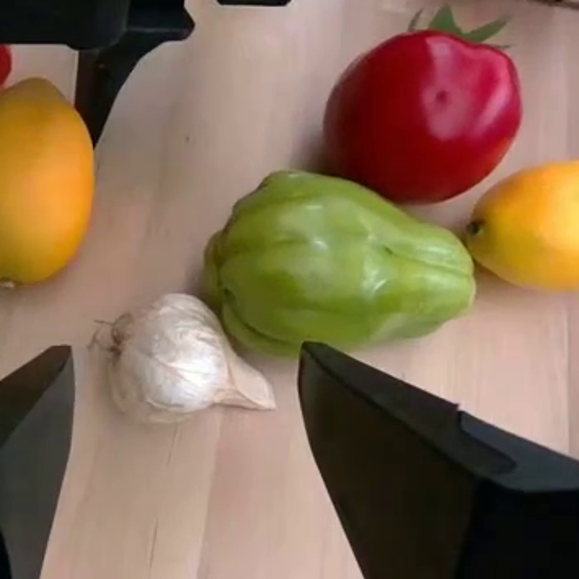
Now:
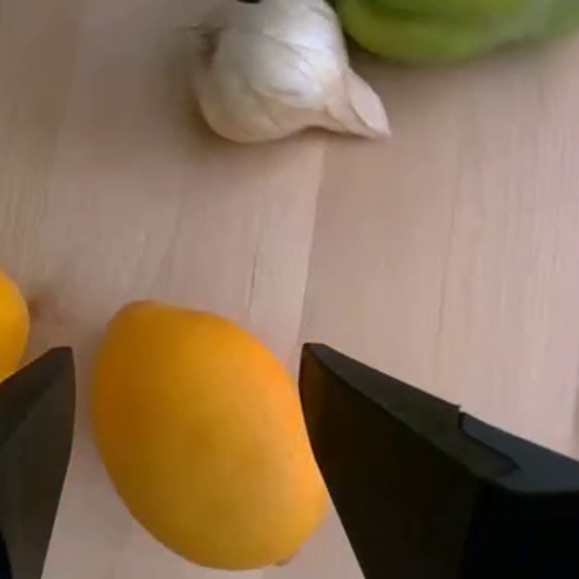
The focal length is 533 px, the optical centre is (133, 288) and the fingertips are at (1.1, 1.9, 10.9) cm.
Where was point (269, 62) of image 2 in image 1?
[159, 382]
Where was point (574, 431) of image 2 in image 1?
out of view
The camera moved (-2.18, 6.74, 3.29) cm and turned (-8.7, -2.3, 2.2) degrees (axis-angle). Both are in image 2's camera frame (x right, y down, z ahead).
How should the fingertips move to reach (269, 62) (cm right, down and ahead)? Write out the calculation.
Same point in image 1: (159, 382)
Lens distortion: small
Corrected for the turn = (159, 382) rotated by (8.7, 2.3, -2.2) degrees = (182, 299)
Parallax in y = 299 - 62 = 237 px
Pixels from centre = 299 - 288 = 11 px
Depth = (focal length * move down - pixels from centre * move ahead) / parallax = (533 * 6.74 - 11 * 3.29) / 237 = (3592.42 - 36.19) / 237 = 3556.23 / 237 = 15.0 cm
Right of the camera = (x - centre x) * depth / focal length = (269 - 133) * 15.0 / 533 = 3.8 cm
Down from the camera = (y - centre y) * depth / focal length = (62 - 288) * 15.0 / 533 = -6.4 cm
Offset = (right, down, depth) - fingertips = (3.8, -6.4, 15.0) - (1.1, 1.9, 10.9) = (2.7, -8.3, 4.1) cm
Would closing now pinch that exact spot? no
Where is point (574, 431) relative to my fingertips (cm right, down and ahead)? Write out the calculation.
Same point in image 1: out of view, so can't triangulate
Depth: about 17.5 cm
Right of the camera: about 14.7 cm
Down from the camera: about 4.8 cm
Offset = (right, down, depth) - fingertips = (14.7, 4.8, 17.5) - (1.1, 1.9, 10.9) = (13.6, 2.9, 6.6) cm
Would closing now pinch that exact spot? no
